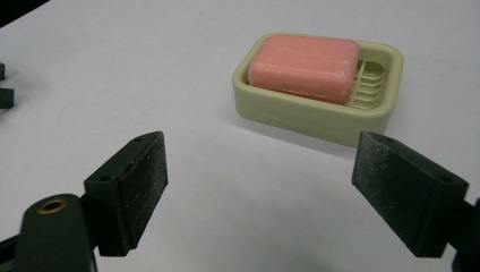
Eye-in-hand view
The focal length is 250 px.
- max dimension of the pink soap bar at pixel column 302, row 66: 0.07m
